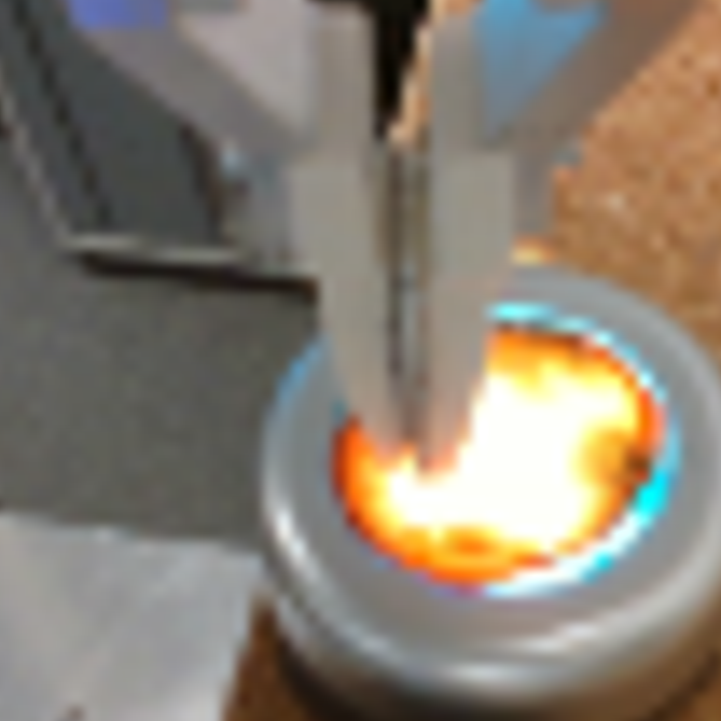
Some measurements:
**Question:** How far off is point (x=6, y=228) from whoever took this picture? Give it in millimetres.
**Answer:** About 2087 mm.

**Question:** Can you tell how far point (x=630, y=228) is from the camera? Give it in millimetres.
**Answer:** The camera is 257 mm from point (x=630, y=228).

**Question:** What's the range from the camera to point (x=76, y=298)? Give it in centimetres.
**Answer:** Maybe 200.1 cm.

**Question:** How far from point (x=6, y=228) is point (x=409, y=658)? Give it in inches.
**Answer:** I'd say 78.2 in.

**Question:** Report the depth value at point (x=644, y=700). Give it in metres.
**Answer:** Its depth is about 0.183 m.

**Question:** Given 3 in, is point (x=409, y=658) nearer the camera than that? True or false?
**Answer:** False

